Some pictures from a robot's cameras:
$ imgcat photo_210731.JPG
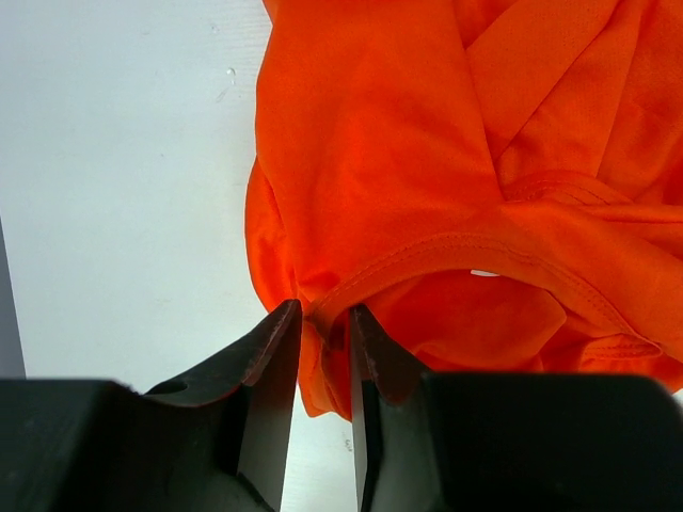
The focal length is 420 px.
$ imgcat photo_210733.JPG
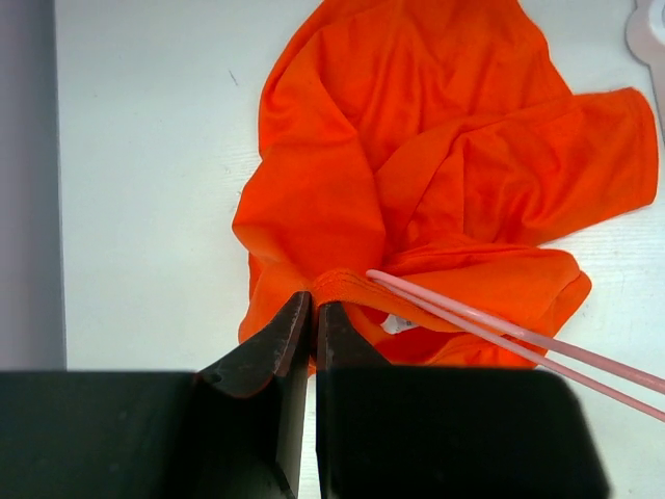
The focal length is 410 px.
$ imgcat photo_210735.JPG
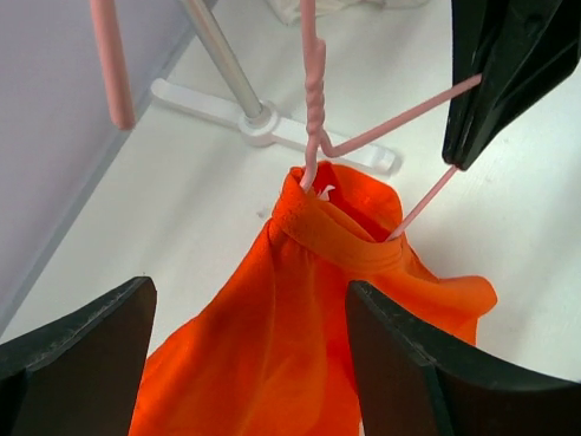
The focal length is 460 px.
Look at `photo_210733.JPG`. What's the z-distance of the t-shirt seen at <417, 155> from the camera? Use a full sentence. From the look of it, the t-shirt seen at <417, 155> is 35 centimetres from the camera.
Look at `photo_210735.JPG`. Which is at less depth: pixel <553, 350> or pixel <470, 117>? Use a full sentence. Comparing pixel <553, 350> and pixel <470, 117>, the smaller distance from the camera belongs to pixel <470, 117>.
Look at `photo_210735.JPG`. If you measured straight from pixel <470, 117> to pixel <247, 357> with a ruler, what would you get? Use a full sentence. Measured in 3D, the distance from pixel <470, 117> to pixel <247, 357> is 17 centimetres.
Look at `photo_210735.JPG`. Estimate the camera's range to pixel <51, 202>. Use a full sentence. Looking through the camera, pixel <51, 202> is about 66 centimetres away.
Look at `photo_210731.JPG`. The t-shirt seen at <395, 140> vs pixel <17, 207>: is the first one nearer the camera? Yes.
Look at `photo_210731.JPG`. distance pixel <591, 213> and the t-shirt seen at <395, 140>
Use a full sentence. The distance of pixel <591, 213> from the t-shirt seen at <395, 140> is about 10 centimetres.
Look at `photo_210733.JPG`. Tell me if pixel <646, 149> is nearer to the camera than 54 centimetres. Yes.
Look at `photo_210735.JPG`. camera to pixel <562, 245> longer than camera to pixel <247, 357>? Yes.
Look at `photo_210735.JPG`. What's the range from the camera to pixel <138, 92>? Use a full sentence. In camera coordinates, pixel <138, 92> has a depth of 71 centimetres.
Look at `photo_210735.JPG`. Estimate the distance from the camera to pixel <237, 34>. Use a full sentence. The camera is separated from pixel <237, 34> by 70 centimetres.
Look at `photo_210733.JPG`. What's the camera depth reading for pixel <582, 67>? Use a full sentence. The camera is separated from pixel <582, 67> by 36 centimetres.
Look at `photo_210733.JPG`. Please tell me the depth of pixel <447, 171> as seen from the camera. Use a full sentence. Pixel <447, 171> appears at a camera distance of 34 centimetres.
